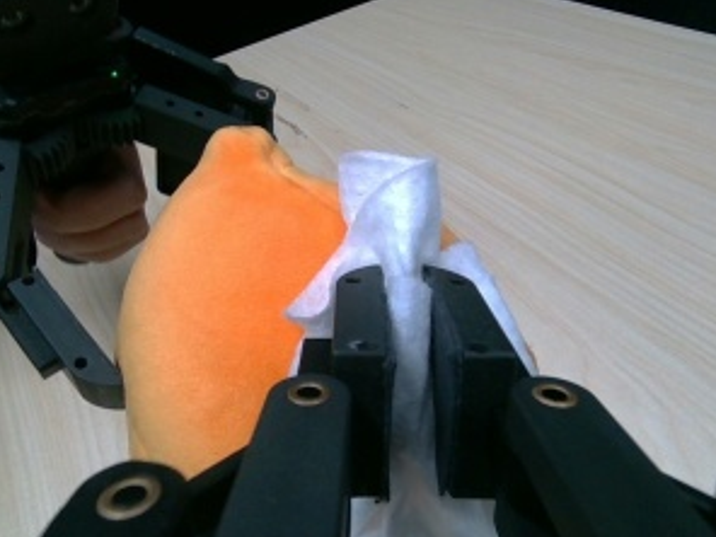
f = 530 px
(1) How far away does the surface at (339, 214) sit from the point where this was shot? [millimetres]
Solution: 135
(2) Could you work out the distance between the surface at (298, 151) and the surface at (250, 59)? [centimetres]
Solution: 19.8
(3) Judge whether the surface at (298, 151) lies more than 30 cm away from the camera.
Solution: Yes
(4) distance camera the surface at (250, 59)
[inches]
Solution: 20.6
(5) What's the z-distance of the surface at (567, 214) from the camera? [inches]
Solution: 11.9
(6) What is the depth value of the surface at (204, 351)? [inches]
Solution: 4.1
